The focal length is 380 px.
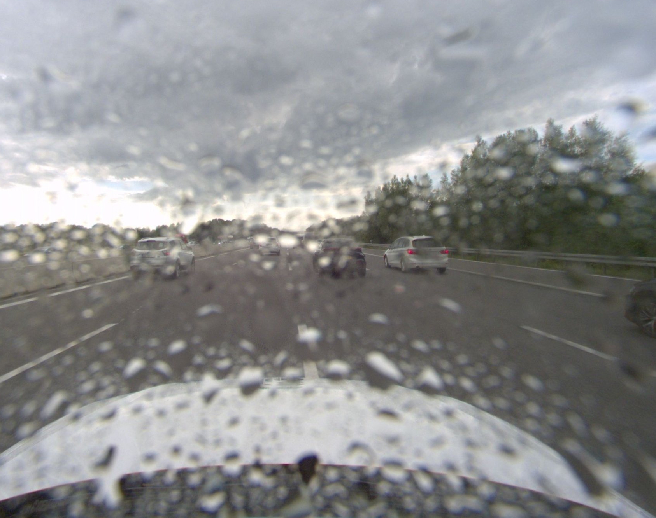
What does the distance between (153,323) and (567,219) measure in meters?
26.0

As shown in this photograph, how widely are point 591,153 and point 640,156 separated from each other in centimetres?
225

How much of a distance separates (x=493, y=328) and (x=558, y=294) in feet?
17.3

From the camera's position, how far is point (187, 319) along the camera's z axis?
710cm

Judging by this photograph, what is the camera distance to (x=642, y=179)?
24635mm

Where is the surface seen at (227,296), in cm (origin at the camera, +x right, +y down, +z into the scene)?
(-279, 100, 1001)

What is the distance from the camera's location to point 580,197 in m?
26.4

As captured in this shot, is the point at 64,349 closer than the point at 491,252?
Yes

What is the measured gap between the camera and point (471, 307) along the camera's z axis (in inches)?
350

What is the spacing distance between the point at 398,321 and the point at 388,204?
46.5 m

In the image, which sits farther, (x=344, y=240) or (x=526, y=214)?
(x=526, y=214)

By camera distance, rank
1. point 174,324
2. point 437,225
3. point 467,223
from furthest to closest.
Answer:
1. point 437,225
2. point 467,223
3. point 174,324

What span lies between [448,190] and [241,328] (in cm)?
3281

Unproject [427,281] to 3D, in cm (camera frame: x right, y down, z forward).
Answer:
(369, 82, 1556)

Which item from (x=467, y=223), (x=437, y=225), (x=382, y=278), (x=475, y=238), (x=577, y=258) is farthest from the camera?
(x=437, y=225)

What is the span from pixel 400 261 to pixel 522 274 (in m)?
4.77

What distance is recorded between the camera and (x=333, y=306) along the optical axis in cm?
869

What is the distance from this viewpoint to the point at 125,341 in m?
5.57

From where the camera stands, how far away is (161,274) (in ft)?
40.8

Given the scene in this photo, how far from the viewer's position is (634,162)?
26741 millimetres

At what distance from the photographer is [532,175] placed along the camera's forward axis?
29390mm

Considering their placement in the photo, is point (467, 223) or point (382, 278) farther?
point (467, 223)

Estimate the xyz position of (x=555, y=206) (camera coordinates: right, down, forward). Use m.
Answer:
(13.53, -3.25, 25.53)
